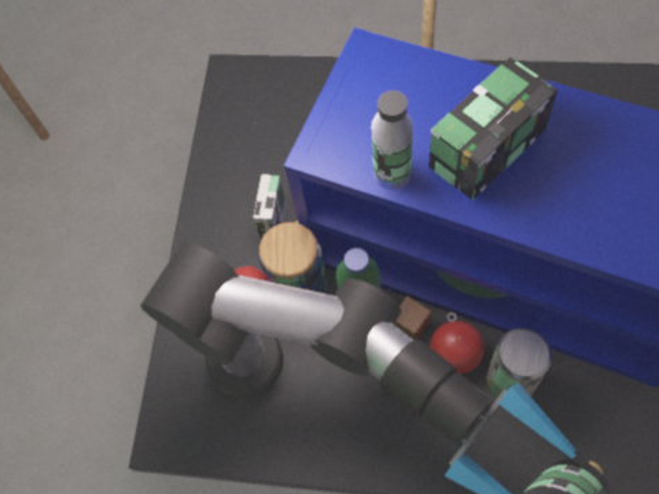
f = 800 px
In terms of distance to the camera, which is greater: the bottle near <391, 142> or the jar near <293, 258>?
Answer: jar
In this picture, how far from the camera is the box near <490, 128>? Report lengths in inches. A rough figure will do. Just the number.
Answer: 34
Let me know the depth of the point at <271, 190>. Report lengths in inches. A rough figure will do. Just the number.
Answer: 46
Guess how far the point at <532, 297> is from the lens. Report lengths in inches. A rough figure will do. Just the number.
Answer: 39
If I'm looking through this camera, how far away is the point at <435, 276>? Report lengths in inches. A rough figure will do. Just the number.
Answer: 46
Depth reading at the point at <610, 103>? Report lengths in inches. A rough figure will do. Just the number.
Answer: 37
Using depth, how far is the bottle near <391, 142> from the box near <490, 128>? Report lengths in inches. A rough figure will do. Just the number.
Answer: 4
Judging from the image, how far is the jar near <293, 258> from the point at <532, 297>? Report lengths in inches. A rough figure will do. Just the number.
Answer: 12
